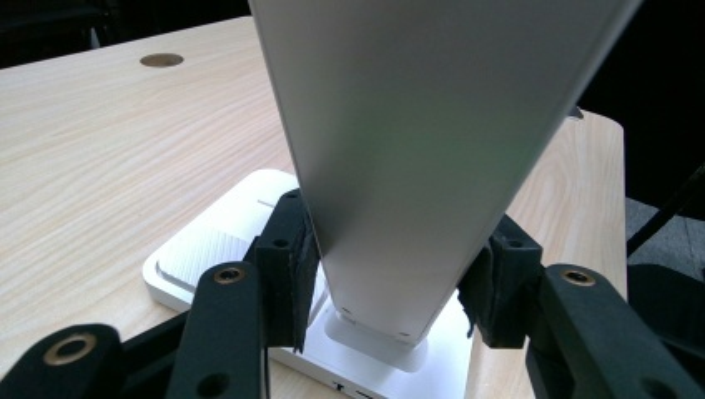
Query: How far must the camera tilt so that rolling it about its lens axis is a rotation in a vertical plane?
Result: ~39 deg
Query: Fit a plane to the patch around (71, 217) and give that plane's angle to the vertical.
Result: ~90 deg
